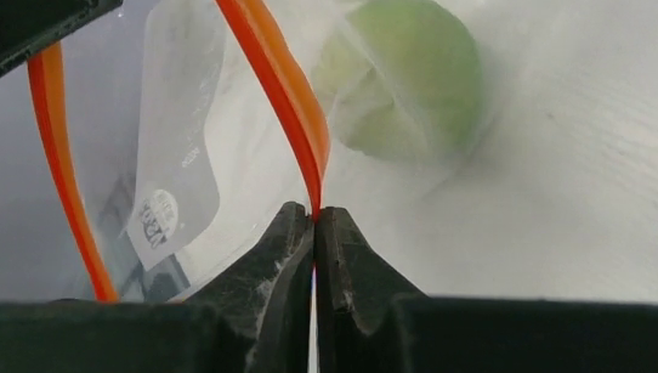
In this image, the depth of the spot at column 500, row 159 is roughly 312mm.
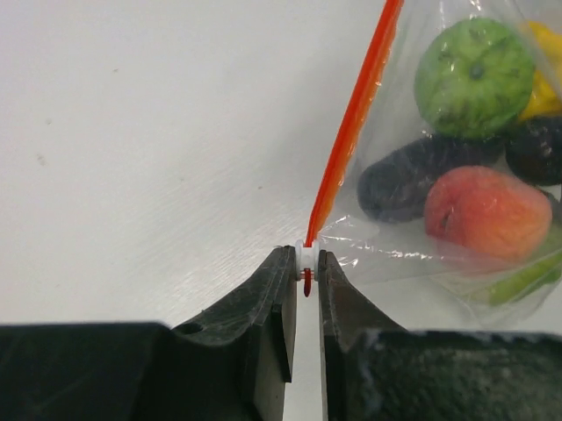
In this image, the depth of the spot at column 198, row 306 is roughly 328mm.
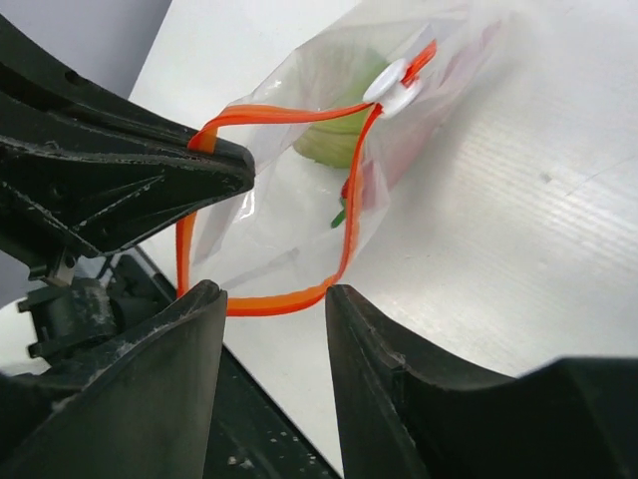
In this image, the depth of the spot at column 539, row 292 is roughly 325mm.
